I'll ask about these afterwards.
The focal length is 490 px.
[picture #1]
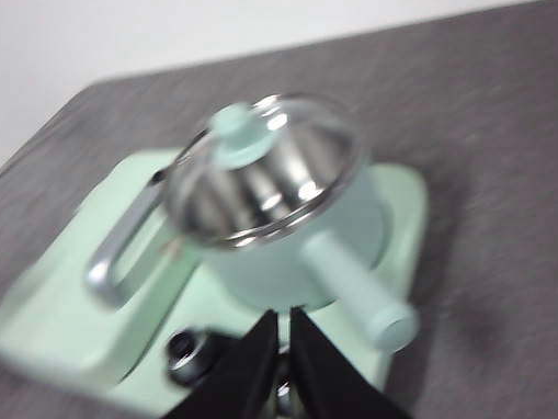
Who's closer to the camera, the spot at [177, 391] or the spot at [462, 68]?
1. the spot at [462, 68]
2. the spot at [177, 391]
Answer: 2
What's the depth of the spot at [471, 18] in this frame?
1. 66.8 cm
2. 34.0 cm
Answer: 1
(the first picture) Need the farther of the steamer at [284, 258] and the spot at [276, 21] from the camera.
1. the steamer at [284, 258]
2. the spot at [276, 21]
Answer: 2
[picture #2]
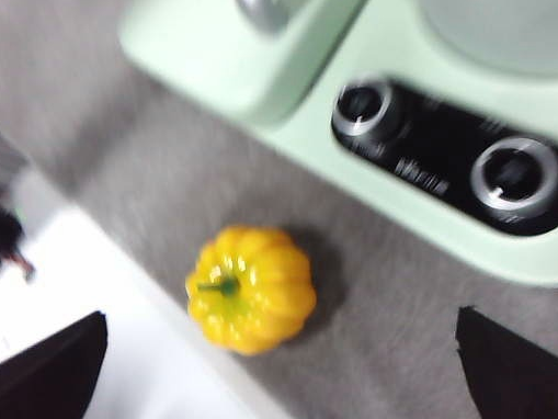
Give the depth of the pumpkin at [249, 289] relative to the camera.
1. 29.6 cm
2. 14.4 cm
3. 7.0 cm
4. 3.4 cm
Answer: 1
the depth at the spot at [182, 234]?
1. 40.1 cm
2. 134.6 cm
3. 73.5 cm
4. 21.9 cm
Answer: 1
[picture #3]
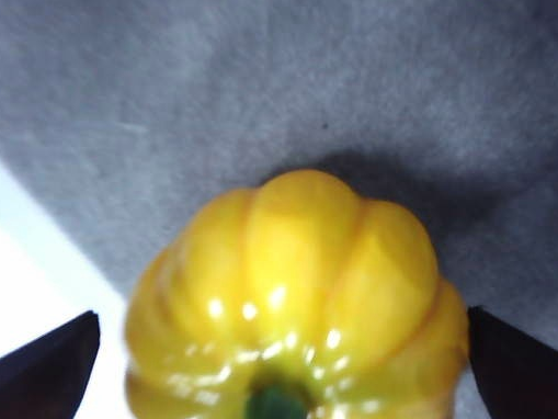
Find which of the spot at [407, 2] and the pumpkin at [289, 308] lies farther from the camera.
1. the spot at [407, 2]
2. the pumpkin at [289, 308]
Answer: 1
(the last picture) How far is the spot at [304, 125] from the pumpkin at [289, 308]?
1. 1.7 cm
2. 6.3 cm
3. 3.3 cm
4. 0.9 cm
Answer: 2
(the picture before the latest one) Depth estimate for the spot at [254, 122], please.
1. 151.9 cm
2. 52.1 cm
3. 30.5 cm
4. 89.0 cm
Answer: 3
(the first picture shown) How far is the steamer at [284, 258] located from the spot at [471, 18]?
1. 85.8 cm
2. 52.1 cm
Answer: 2
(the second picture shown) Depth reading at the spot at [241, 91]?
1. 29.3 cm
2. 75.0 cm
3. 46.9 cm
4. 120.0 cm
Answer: 1
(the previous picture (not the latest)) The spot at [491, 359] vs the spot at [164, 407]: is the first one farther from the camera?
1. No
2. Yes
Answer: 1
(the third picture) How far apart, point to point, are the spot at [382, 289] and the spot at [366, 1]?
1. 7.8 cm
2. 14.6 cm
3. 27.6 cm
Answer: 1
